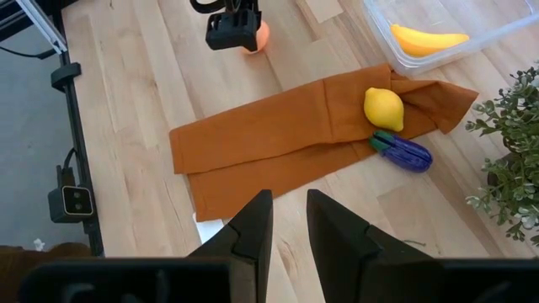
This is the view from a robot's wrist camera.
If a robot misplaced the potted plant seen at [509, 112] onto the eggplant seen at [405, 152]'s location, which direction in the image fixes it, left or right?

right

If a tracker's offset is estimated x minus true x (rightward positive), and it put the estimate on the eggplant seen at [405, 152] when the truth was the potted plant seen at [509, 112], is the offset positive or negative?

negative

